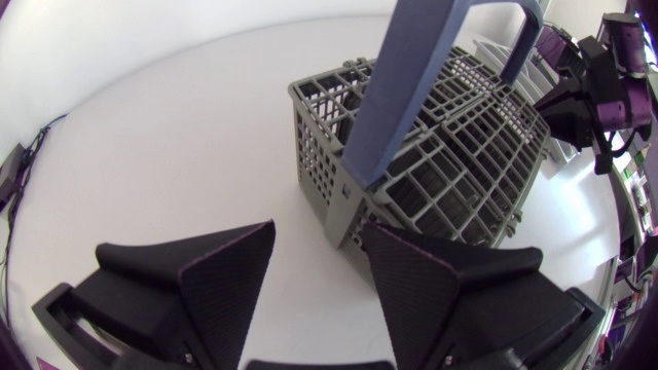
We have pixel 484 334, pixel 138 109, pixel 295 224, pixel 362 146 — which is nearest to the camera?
pixel 484 334

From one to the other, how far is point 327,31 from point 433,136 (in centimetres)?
43.1

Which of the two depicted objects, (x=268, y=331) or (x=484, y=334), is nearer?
(x=484, y=334)

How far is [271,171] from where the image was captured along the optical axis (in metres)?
0.242

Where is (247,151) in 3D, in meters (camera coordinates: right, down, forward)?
(-0.081, -0.018, 0.254)

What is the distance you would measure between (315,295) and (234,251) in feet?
0.458

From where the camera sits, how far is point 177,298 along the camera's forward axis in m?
0.038

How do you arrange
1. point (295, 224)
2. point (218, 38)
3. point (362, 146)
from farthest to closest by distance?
1. point (218, 38)
2. point (295, 224)
3. point (362, 146)

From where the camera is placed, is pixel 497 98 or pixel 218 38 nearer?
pixel 497 98

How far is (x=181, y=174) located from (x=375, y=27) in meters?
0.521

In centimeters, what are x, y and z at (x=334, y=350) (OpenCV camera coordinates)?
(1.3, 15.1, 14.9)

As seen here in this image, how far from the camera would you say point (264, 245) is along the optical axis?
0.091 meters

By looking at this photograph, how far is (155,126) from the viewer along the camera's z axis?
271mm

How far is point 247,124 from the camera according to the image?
27.7cm

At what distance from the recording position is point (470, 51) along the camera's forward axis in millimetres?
487

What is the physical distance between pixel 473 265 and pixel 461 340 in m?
0.018

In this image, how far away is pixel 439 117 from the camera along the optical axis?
0.422 feet

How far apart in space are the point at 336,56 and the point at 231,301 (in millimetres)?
405

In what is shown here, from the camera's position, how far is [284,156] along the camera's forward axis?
0.254 m

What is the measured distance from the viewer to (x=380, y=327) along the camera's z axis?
161mm

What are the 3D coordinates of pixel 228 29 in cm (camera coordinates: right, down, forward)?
(-20.0, -30.6, 42.1)

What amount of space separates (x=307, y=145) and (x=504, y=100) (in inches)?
7.18

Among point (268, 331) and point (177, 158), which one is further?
point (177, 158)
